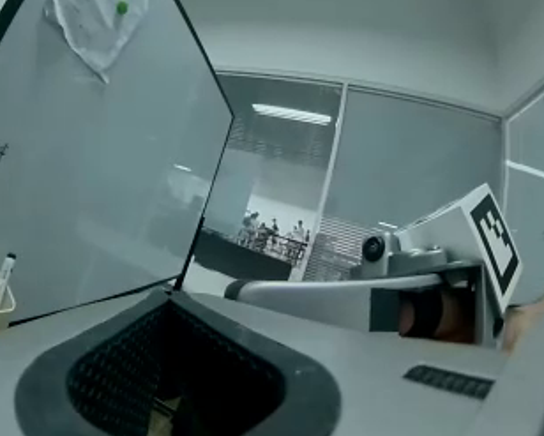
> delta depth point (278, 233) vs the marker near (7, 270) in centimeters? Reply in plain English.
Point (278, 233) is farther by 174.3 cm.
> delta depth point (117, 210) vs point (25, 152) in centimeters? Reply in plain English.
Point (117, 210) is farther by 31.9 cm.
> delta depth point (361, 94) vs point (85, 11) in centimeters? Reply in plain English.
Point (361, 94) is farther by 168.8 cm.
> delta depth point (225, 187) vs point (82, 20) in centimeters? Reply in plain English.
Point (225, 187) is farther by 177.6 cm.
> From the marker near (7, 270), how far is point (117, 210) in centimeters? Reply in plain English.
Around 35.3 cm, point to point.
